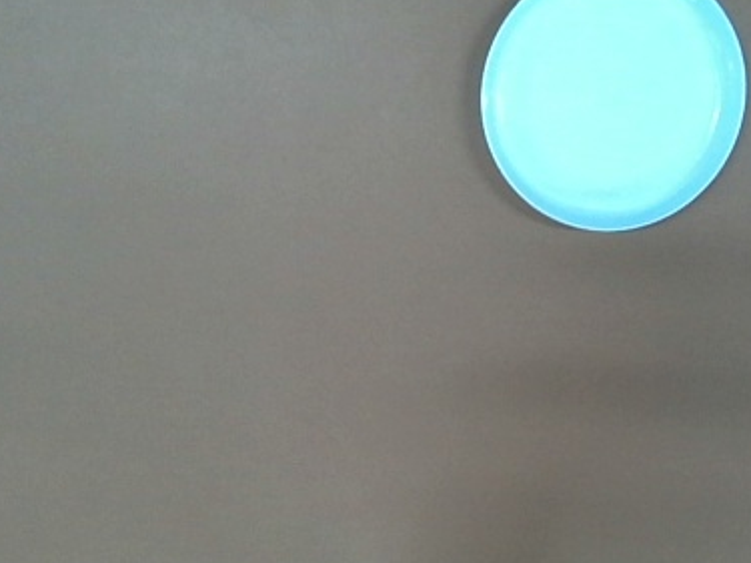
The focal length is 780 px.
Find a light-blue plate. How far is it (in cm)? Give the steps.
Location: (615, 69)
Edge pixels: (521, 1), (705, 185)
Size in the image = sqrt((705 - 521)**2 + (185 - 1)**2) = 260 px
Physical size ~ 18.4 cm
Distance from the camera = focal length * physical size / size in the image = 780 * 18.4 / 260 = 55.2 cm
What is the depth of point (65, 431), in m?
0.628
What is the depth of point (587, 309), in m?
0.601
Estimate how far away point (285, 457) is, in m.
0.633
